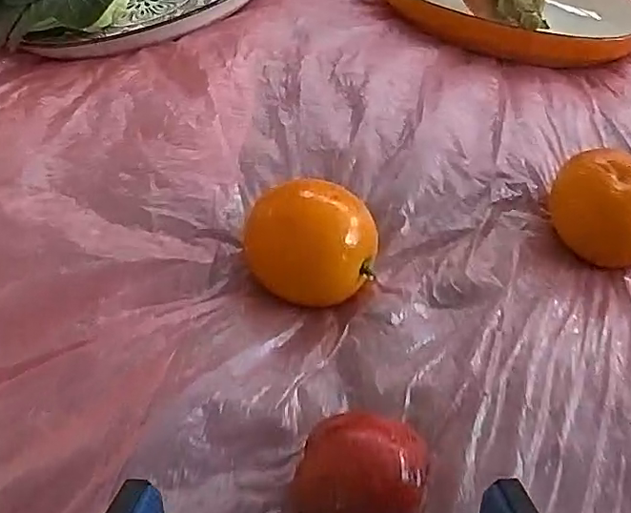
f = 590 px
**Question:** Can you tell how far the spot at <459, 481> is from the camera?
**Answer:** Estimated at 14.1cm.

**Question:** Tell me the distance between the spot at <508, 29> and the spot at <133, 400>.
**Answer:** Estimated: 25.2cm.

**Question:** Give an estimate of the distance between the spot at <192, 151> and the spot at <459, 481>.
**Answer:** Best guess: 14.7cm.

**Question:** Estimate the distance between the camera and the spot at <43, 127>.
**Answer:** Around 21.9cm.

**Question:** camera to the spot at <192, 151> longer than camera to the spot at <388, 388>?
**Answer:** Yes.

**Question:** Please verify whether the lens is less than 20cm from the spot at <133, 400>.
**Answer:** Yes.

**Question:** What is the depth value of the spot at <461, 498>?
**Answer:** Its depth is about 13.8cm.

